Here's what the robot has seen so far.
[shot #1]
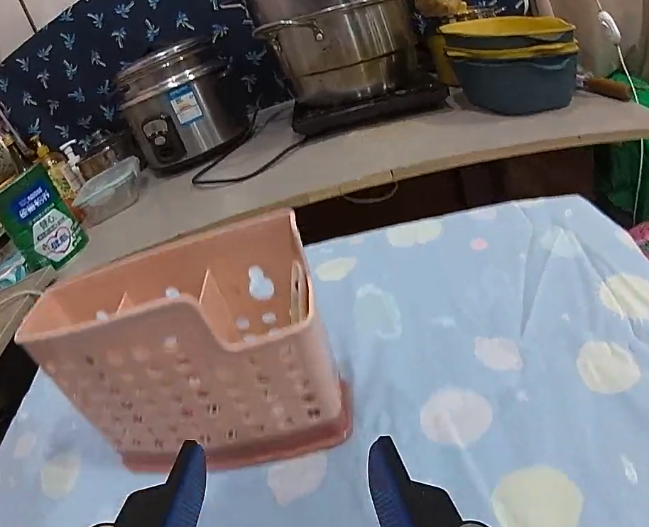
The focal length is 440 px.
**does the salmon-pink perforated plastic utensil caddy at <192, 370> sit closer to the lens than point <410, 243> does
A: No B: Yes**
B

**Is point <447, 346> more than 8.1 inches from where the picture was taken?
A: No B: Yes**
B

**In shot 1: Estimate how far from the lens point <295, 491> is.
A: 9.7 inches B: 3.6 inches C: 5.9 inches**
A

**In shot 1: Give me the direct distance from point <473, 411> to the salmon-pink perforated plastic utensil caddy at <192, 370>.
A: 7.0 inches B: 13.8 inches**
A

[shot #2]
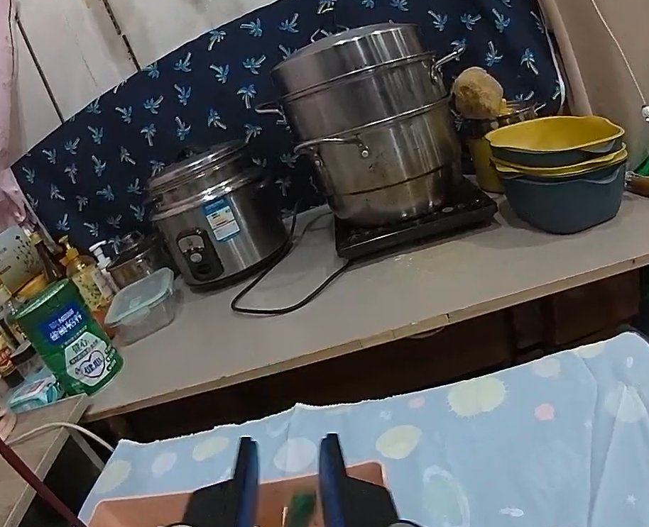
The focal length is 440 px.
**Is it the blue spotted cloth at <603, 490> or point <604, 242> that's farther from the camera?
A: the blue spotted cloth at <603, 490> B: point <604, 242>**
B

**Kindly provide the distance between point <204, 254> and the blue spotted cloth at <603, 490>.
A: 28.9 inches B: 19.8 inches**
A

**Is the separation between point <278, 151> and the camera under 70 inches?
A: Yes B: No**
A

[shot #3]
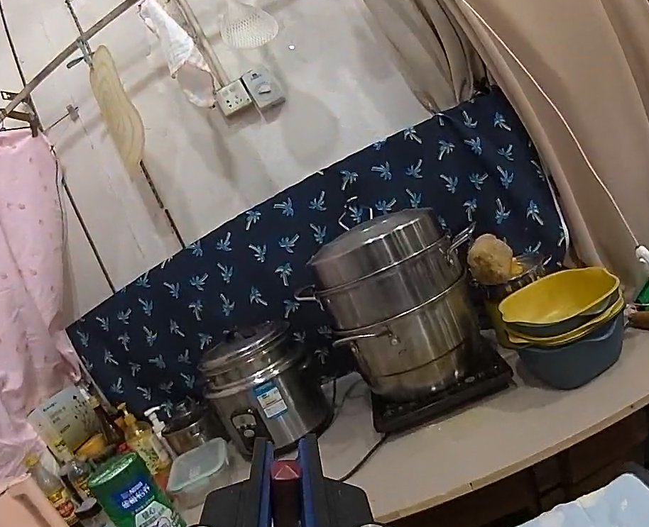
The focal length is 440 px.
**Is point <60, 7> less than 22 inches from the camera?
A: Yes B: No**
B

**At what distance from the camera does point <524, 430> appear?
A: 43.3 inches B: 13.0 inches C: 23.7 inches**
C

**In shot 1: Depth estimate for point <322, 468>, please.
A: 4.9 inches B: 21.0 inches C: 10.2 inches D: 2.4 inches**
C

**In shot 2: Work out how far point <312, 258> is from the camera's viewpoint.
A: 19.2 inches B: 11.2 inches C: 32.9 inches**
C

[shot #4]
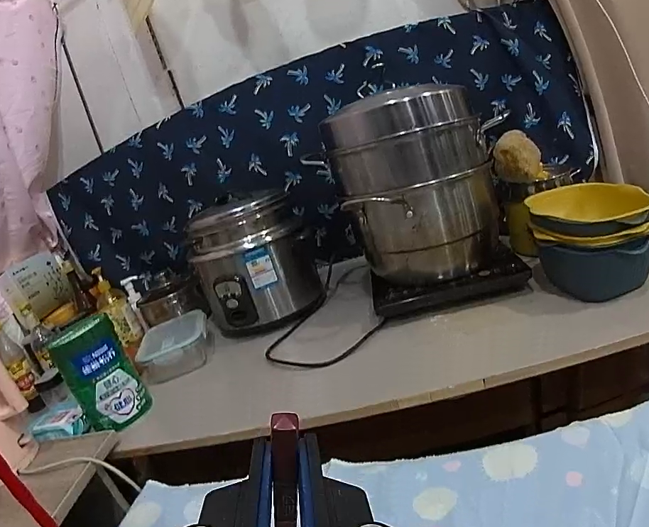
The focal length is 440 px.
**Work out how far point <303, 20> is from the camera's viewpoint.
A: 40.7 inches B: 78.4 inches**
A

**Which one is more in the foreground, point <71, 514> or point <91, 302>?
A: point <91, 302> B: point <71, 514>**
B

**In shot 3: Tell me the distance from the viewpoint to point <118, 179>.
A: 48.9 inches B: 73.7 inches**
A

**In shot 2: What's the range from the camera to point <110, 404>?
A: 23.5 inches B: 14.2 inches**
A

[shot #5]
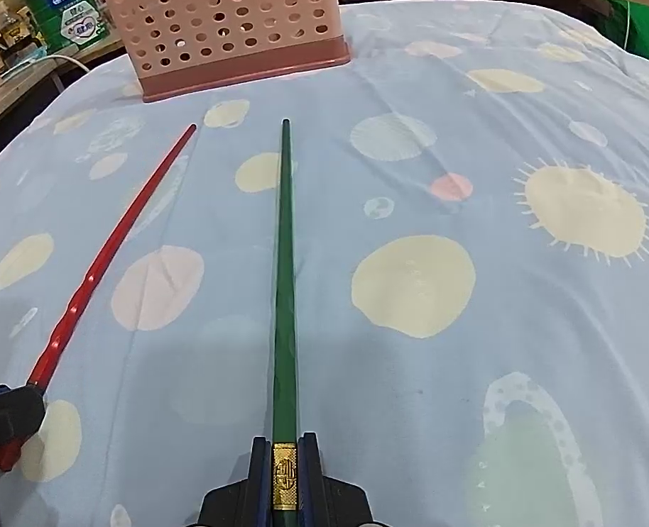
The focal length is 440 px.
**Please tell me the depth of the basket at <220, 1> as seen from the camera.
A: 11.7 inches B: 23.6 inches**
A

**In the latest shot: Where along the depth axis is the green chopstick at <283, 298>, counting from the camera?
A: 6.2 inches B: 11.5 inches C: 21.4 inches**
A

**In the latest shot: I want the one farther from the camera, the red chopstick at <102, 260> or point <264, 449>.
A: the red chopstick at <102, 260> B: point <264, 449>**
A

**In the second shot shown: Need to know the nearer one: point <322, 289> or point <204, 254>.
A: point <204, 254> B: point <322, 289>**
B

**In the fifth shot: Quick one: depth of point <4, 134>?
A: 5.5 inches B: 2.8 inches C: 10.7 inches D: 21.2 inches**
D

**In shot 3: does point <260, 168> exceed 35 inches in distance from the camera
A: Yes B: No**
A

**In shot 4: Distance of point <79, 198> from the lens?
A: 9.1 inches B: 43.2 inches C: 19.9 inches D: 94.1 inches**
B

